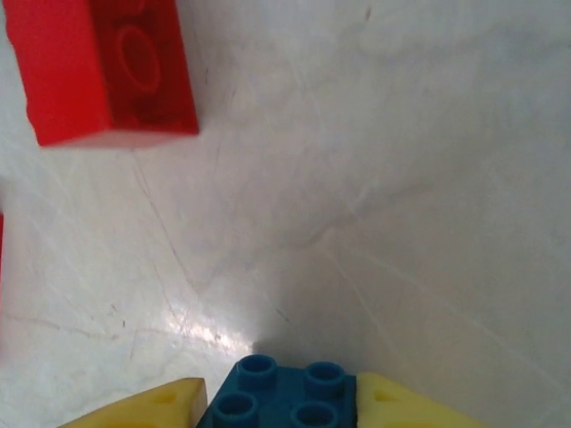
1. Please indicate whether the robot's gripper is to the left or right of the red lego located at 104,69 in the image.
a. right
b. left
a.
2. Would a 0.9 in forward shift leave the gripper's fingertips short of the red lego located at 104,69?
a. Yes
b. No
b.
